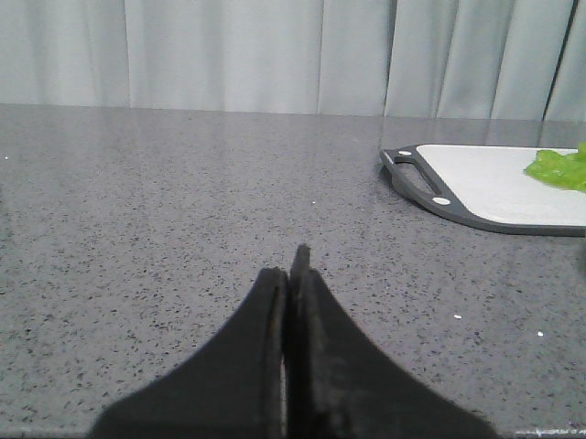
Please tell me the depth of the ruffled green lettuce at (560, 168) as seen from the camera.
Somewhere near 485 mm.
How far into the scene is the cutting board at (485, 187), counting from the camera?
Around 447 mm.
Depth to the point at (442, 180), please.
Maybe 462 mm.
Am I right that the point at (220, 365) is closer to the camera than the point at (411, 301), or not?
yes
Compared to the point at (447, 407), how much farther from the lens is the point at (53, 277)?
Roughly 223 mm.
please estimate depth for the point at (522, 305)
About 273 mm.
